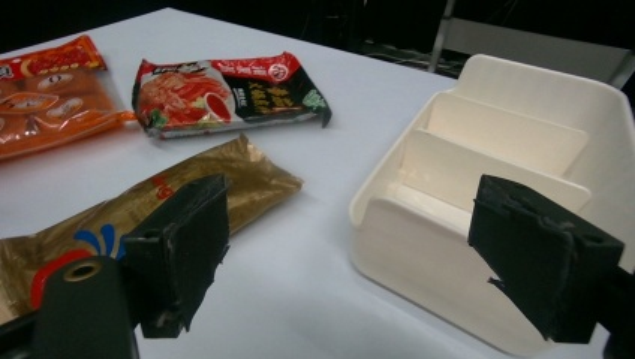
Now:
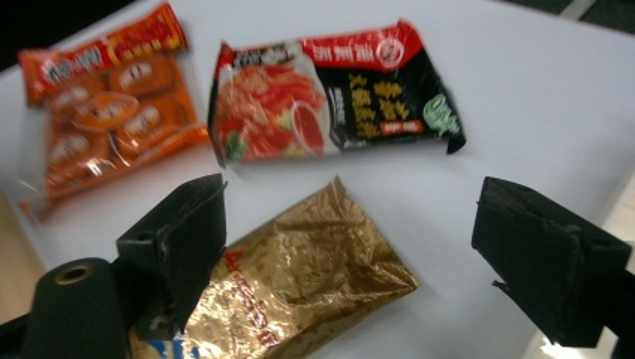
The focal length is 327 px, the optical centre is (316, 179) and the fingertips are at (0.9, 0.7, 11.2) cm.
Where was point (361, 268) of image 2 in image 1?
[261, 182]
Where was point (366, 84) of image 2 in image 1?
[261, 88]
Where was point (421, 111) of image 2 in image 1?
[301, 100]
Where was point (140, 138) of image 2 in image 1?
[62, 119]
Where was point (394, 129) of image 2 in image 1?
[283, 109]
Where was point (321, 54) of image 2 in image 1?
[226, 69]
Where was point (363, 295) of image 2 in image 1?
[263, 193]
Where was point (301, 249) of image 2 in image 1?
[216, 170]
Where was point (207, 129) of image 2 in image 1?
[132, 111]
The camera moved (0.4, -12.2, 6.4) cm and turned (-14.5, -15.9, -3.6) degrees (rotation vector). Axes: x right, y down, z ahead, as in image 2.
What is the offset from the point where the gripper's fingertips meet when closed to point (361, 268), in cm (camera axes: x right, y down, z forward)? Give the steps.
Match in image 1: (261, 182)
Lens distortion: small
Without the rotation = (261, 182) rotated by (14.5, 15.9, 3.6) degrees = (355, 97)
Shift in y = 97 - 268 = -171 px
Pixels from centre = 97 - 179 = -82 px
Depth = (focal length * move down - pixels from centre * move ahead) / shift = (327 * (-12.2) - (-82) * 6.4) / (-171) = (-3989.4 - (-524.8)) / (-171) = -3464.6 / (-171) = 20.3 cm
Right of the camera = (x - centre x) * depth / focal length = (361 - 316) * 20.3 / 327 = 2.8 cm
Down from the camera = (y - centre y) * depth / focal length = (268 - 179) * 20.3 / 327 = 5.5 cm
From the fingertips = (right, down, depth) - fingertips = (2.8, 5.5, 20.3) - (0.9, 0.7, 11.2) = (1.9, 4.8, 9.1) cm
Would closing now pinch that exact spot? no
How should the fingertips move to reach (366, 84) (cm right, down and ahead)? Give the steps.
Match in image 1: (261, 88)
Lens distortion: small
Without the rotation = (261, 88) rotated by (14.5, 15.9, 3.6) degrees = (361, -10)
Shift in y = -10 - 84 = -94 px
Pixels from centre = -10 - 179 = -189 px
Depth = (focal length * move down - pixels from centre * move ahead) / shift = (327 * (-12.2) - (-189) * 6.4) / (-94) = (-3989.4 - (-1209.6)) / (-94) = -2779.8 / (-94) = 29.6 cm
Right of the camera = (x - centre x) * depth / focal length = (366 - 316) * 29.6 / 327 = 4.5 cm
Down from the camera = (y - centre y) * depth / focal length = (84 - 179) * 29.6 / 327 = -8.6 cm
From the fingertips = (right, down, depth) - fingertips = (4.5, -8.6, 29.6) - (0.9, 0.7, 11.2) = (3.6, -9.3, 18.4) cm
Would closing now pinch that exact spot? no
